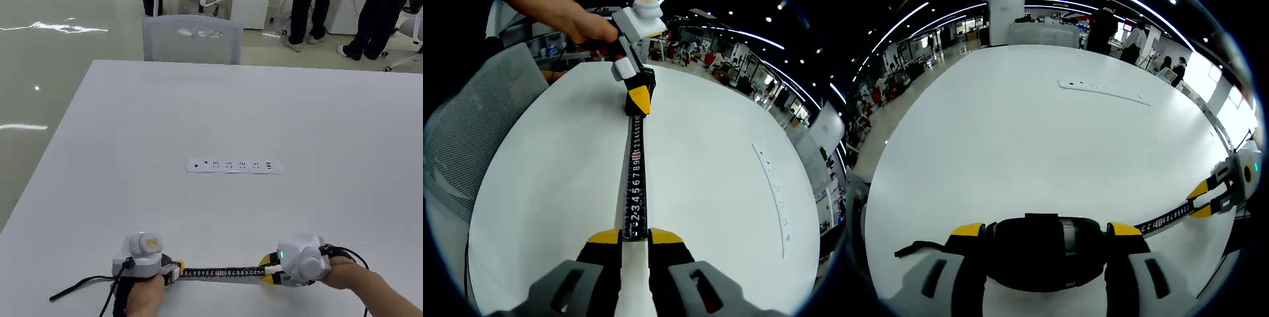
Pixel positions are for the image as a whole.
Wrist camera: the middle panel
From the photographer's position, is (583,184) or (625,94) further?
(625,94)

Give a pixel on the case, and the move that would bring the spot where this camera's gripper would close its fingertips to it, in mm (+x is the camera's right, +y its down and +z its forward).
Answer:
(650, 80), offset (18, -202, 80)

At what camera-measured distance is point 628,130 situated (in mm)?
228

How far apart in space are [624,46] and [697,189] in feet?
0.805

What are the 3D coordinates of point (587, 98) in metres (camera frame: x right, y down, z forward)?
(-0.112, -0.150, 0.280)

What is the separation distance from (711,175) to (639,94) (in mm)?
176

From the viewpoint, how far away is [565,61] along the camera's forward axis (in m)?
1.605

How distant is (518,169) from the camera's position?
0.157 meters

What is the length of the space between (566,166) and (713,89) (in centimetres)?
60.8

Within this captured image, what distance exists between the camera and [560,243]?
0.118 m

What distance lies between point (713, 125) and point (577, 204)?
1.038ft

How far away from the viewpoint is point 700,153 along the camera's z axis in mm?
220

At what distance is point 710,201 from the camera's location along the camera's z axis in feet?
0.559

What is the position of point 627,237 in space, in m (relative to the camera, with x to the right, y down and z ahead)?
(-0.009, 0.067, 0.114)

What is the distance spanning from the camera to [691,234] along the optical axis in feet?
0.469

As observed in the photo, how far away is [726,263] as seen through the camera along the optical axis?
4.66 inches

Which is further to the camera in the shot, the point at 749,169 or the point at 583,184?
the point at 749,169

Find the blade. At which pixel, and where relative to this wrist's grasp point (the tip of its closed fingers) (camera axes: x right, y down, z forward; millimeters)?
(636, 177), offset (-5, -45, 35)

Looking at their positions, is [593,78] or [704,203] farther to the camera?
[593,78]
